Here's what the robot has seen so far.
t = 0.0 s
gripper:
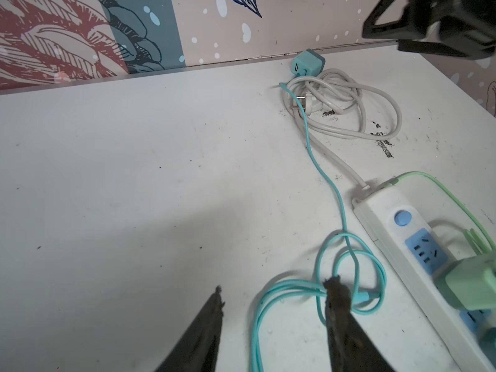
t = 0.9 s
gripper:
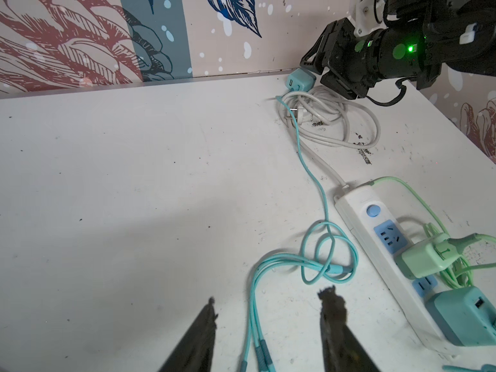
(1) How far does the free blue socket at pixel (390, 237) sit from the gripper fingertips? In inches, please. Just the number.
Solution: 9.1
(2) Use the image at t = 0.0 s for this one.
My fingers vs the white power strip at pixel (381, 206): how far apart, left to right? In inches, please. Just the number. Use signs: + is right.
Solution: 4.7
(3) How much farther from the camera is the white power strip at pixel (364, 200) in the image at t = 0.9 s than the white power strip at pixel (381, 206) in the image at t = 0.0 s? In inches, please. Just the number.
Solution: 2.4
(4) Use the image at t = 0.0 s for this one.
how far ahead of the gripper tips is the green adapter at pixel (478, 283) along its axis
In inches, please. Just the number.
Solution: 1.8
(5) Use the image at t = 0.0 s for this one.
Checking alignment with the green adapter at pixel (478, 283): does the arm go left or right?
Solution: right
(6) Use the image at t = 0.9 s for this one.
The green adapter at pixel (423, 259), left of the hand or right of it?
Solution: right
